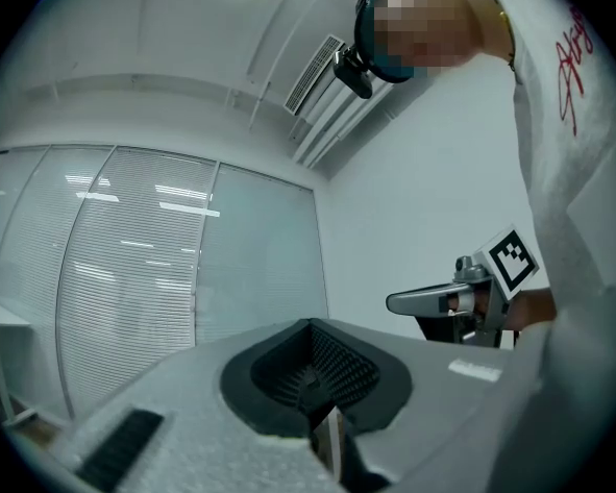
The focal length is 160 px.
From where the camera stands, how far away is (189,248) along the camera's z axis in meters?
1.01

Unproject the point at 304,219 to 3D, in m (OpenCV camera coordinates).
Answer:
(-0.034, -0.303, 1.733)

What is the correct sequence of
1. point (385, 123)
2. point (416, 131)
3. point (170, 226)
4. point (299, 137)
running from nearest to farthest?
point (170, 226), point (416, 131), point (385, 123), point (299, 137)

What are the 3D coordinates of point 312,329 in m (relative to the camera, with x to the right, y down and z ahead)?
(0.003, 0.057, 0.101)

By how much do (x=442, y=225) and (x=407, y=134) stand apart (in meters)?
1.01

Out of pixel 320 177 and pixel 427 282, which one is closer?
pixel 427 282

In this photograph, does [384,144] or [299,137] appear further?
[299,137]

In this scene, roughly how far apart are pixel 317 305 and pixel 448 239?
4.052ft

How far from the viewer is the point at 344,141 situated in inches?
79.59

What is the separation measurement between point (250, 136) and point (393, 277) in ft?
7.63

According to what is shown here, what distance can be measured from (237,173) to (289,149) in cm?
97.3

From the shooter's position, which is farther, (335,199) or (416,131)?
(335,199)

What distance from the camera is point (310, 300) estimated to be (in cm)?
142.1

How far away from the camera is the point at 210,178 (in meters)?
1.28

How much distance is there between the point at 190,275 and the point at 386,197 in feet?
5.96

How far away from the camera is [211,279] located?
103.3 centimetres

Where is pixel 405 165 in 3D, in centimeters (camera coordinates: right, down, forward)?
(93.5, -77.1, 126.4)

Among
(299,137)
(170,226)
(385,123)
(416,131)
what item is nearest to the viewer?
(170,226)

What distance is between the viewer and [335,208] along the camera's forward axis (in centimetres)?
201.5

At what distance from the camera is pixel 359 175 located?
174.3 centimetres

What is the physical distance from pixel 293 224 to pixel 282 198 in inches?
12.76

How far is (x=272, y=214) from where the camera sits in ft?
5.02

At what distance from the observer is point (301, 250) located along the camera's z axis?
5.136 feet
